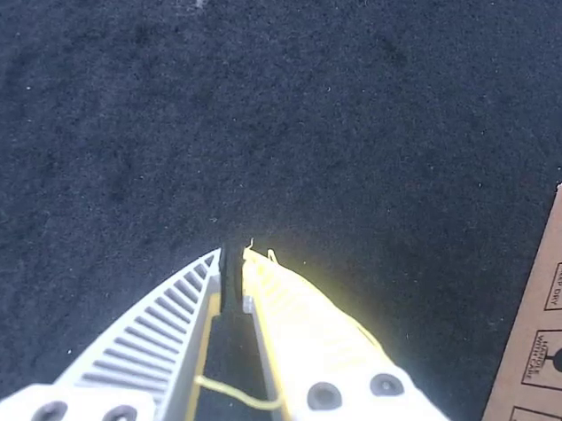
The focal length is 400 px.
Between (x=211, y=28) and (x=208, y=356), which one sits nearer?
(x=208, y=356)

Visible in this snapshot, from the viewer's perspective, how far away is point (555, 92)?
22.5 centimetres

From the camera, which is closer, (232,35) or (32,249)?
(32,249)

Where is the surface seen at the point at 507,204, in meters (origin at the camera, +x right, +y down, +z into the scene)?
(0.109, -0.003, 0.197)

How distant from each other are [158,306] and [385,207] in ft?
0.375

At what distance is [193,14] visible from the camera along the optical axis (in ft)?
0.641

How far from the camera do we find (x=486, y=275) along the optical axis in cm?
18.3

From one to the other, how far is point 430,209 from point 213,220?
0.326ft

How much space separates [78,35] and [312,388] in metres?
0.180

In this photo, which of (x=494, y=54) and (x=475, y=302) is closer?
(x=475, y=302)

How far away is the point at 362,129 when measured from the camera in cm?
19.5

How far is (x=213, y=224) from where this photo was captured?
167 mm

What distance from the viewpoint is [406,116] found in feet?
0.662

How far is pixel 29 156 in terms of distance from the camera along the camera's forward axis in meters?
0.160

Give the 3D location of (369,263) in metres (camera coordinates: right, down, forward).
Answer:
(0.038, 0.023, 0.174)

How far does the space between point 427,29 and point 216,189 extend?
14.9 cm

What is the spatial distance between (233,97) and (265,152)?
30 millimetres

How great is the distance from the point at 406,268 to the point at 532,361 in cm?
5.7

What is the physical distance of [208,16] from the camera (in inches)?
7.75

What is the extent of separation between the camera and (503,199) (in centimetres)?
19.8

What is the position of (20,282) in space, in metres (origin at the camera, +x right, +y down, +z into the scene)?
(-0.095, 0.026, 0.146)
